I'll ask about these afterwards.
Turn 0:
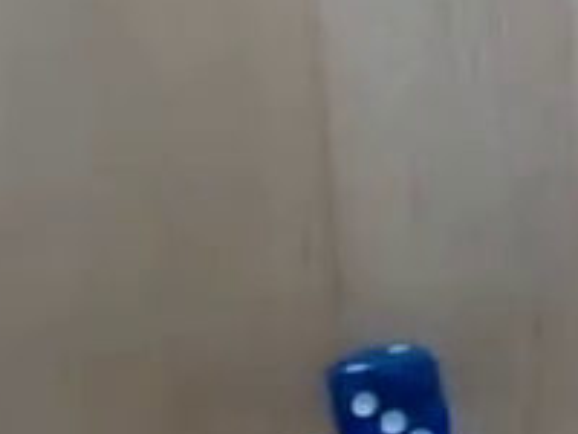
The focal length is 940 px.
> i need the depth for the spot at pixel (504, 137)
Around 12.1 cm.
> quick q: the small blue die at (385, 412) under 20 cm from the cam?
Yep.
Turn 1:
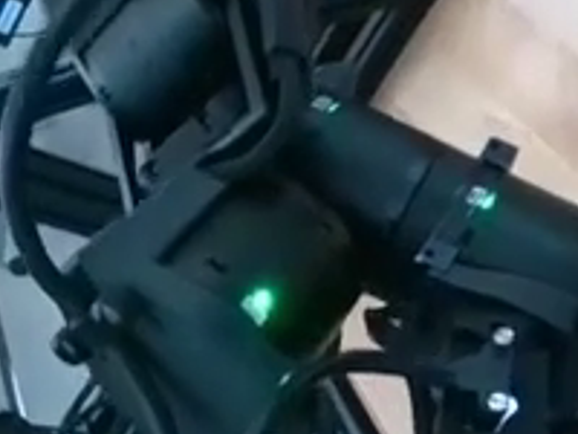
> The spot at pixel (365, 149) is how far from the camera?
Around 24.9 cm.
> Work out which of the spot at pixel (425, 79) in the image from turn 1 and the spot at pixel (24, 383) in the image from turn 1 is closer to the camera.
The spot at pixel (425, 79) in the image from turn 1.
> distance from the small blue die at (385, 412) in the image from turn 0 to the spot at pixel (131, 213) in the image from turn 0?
Around 4.0 cm.
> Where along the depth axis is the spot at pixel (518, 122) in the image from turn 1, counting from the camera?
Around 52.0 cm.
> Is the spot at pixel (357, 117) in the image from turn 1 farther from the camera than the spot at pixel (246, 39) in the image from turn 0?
Yep.
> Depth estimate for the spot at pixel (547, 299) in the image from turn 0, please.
Around 12.2 cm.
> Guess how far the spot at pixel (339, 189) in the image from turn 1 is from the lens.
Around 24.9 cm.
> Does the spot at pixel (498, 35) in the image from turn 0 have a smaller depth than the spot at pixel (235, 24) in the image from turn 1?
Yep.
